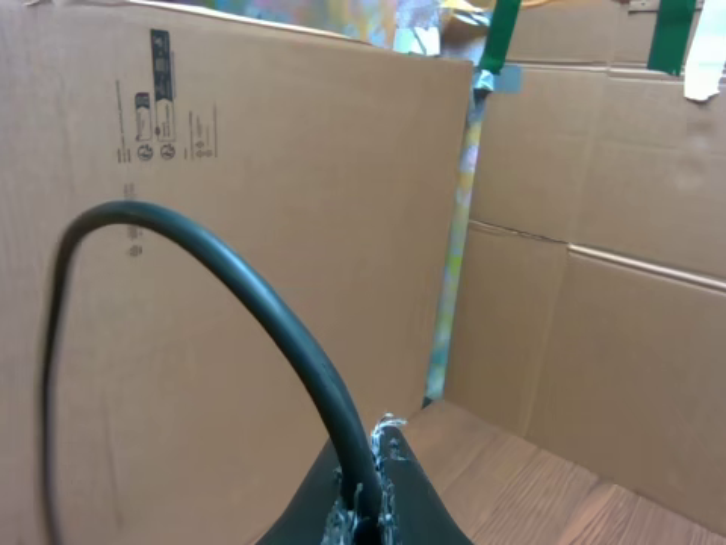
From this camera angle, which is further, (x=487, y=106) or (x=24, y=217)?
(x=487, y=106)

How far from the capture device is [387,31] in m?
1.051

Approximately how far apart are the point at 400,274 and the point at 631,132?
0.454 meters

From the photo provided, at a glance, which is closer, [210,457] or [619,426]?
[210,457]

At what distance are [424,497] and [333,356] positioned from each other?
77.6 centimetres

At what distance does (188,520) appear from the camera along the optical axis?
678mm

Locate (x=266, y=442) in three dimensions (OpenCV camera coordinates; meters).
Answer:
(-0.147, 0.261, 0.757)

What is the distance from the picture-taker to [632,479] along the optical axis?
0.921 meters

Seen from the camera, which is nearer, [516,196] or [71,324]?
[71,324]

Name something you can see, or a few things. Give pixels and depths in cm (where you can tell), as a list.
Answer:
- black cord (245, 295)
- wooden table (524, 479): 95.0 cm

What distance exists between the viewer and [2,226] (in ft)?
1.400

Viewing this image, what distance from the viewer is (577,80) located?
81.9 centimetres

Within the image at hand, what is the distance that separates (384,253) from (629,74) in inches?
19.16

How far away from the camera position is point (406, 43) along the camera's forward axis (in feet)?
3.370

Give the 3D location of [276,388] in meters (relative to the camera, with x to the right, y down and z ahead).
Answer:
(-0.130, 0.174, 0.742)

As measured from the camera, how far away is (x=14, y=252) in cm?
43.9

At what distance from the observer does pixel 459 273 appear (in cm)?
107.1

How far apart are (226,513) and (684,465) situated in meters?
0.787
